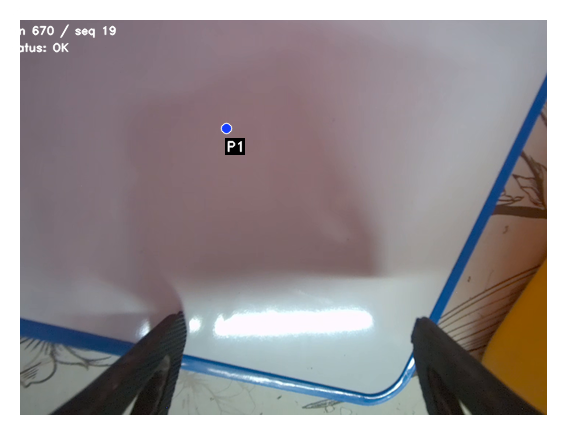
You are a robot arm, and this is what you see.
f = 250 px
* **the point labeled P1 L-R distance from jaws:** left 0.027 m
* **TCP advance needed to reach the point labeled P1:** 0.028 m
